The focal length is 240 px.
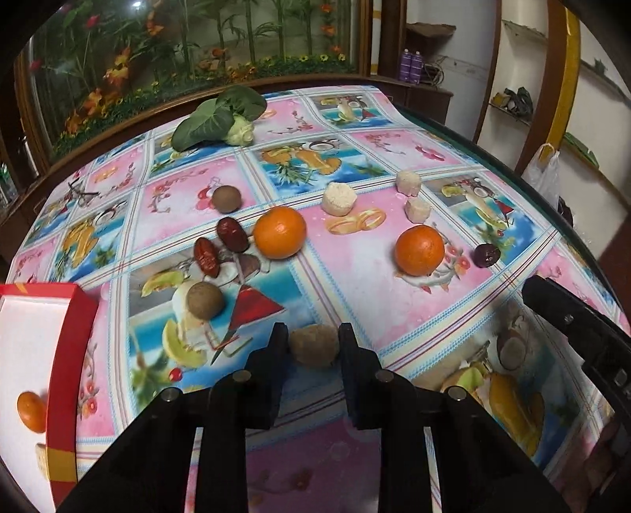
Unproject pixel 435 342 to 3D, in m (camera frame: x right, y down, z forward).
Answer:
(0.069, 0.042, 0.120)

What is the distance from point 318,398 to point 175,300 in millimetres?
105

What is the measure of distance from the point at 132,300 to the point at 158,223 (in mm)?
83

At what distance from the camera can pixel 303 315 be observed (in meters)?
0.133

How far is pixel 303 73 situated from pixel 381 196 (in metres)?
1.113

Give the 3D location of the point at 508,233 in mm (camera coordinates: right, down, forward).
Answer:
(191, -33, 180)

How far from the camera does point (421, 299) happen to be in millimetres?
138

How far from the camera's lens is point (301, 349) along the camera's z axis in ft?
0.354

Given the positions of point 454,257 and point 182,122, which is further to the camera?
point 182,122

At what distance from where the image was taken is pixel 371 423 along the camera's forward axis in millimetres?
63

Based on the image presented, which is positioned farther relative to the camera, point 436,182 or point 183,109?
point 183,109

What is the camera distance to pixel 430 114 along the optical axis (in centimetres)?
110.7

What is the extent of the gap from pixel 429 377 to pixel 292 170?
21.5cm

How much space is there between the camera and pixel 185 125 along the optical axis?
25.5 cm

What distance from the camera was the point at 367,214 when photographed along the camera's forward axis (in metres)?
0.187

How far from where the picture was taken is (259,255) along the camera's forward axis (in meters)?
0.159

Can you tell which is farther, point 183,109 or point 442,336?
point 183,109
